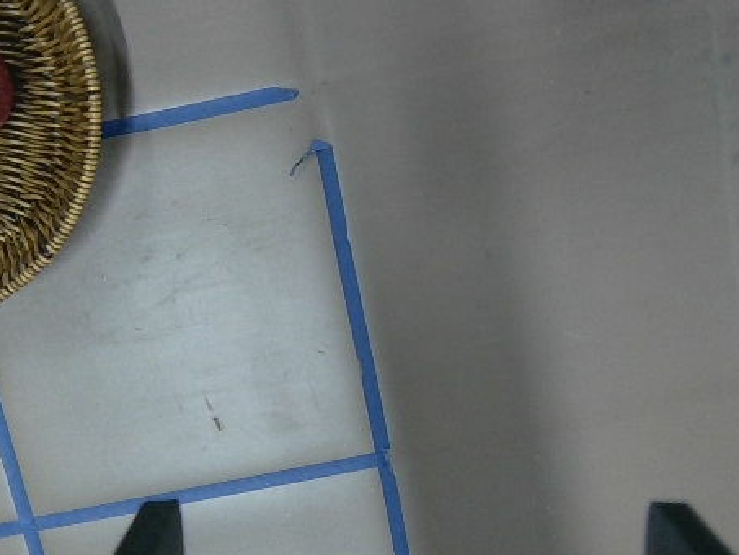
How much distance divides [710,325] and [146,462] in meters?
0.369

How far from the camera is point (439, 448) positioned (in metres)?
0.492

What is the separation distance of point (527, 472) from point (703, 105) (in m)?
0.251

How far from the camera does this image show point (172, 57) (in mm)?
437

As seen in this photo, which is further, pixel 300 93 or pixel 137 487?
pixel 137 487

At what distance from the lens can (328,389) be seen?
1.582 feet

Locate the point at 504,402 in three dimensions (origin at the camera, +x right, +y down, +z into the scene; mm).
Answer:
(86, 79, 488)

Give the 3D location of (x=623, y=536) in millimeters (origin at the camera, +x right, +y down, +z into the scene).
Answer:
(168, 171, 510)

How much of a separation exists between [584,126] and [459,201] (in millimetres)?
86

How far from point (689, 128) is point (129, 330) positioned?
1.182ft

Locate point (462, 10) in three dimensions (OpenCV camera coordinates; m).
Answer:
(0.053, -0.153, 0.439)

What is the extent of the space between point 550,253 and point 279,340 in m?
0.175

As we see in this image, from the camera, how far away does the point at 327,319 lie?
1.552 feet

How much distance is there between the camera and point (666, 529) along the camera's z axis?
12.6cm

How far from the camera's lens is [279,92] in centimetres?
44.4

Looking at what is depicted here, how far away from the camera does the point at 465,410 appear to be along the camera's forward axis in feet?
1.601

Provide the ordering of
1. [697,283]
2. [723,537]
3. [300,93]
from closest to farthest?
[300,93], [697,283], [723,537]

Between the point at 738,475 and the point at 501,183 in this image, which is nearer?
the point at 501,183

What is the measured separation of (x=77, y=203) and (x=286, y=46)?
0.148 m

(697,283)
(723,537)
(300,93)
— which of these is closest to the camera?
(300,93)

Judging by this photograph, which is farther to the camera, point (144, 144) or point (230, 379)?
point (230, 379)

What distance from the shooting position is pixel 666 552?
12.5 cm

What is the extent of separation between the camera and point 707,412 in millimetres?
495
